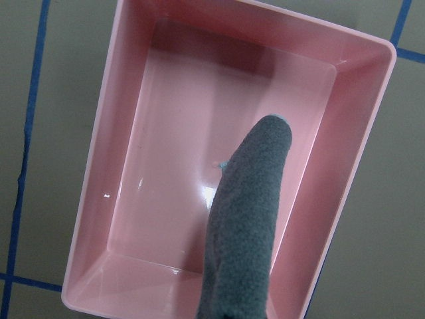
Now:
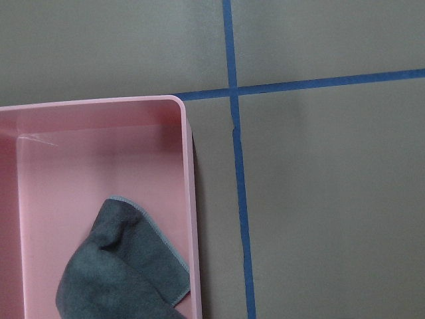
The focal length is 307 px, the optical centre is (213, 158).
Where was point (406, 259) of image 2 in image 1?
out of view
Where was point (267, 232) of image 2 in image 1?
[365, 189]
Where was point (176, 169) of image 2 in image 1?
[308, 107]
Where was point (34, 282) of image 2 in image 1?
[134, 171]
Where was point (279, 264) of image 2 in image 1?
[363, 219]
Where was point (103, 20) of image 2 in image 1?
out of view
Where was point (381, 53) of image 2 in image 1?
out of view
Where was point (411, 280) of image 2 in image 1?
out of view
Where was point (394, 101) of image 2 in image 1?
out of view
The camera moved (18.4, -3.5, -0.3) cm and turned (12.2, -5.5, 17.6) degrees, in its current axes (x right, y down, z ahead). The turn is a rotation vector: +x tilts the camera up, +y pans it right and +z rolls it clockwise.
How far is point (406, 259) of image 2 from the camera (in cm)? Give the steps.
Same point in image 1: out of view, so can't triangulate
Depth ≈ 35.9 cm
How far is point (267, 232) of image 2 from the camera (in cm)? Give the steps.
Same point in image 1: (365, 189)
Lens distortion: small
Corrected for the turn = (365, 189) rotated by (-12.2, 5.5, -17.6) degrees = (421, 203)
Parallax in x = 421 - 267 = 154 px
Pixels from centre = 421 - 213 = 208 px
Depth = (focal length × move right - pixels from centre × move ahead) / parallax = (307 × 18.4 - 208 × (-0.3)) / 154 = (5648.8 - (-62.4)) / 154 = 5711.2 / 154 = 37.1 cm
